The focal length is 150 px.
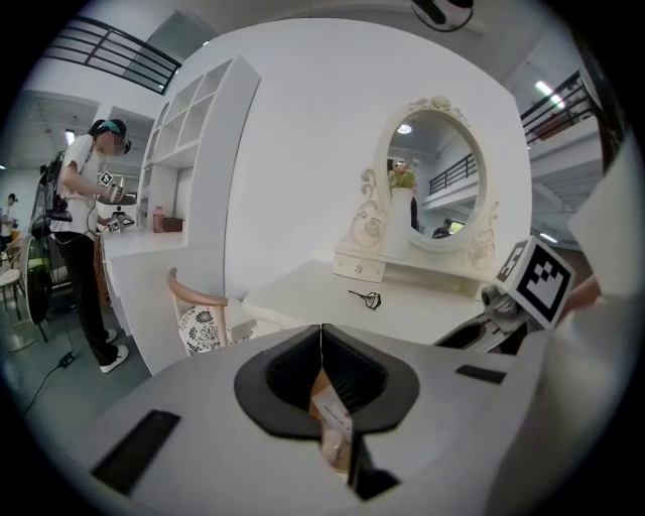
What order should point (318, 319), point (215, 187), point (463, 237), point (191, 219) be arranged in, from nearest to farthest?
point (318, 319)
point (463, 237)
point (191, 219)
point (215, 187)

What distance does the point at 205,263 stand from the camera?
71.4 centimetres

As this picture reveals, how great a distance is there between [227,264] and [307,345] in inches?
37.71

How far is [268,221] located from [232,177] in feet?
1.252

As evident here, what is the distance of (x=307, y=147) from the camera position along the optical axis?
2.048 ft

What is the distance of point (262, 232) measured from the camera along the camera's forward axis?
0.750m

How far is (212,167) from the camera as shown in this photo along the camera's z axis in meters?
0.618

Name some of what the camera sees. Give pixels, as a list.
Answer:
- person (75,231)
- oval mirror (431,180)

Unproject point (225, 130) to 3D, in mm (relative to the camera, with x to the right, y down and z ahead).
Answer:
(-515, -666, 599)

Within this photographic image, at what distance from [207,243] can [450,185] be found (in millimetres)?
1205

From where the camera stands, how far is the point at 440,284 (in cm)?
53.3

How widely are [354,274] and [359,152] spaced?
506 millimetres

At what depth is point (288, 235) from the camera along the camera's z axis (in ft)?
2.335

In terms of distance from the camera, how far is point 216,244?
77.1 centimetres

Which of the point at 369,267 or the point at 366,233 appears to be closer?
the point at 369,267

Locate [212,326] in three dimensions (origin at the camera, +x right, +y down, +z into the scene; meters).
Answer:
(-0.484, 0.319, 0.553)

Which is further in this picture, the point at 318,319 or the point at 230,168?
the point at 230,168

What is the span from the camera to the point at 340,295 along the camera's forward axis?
367mm
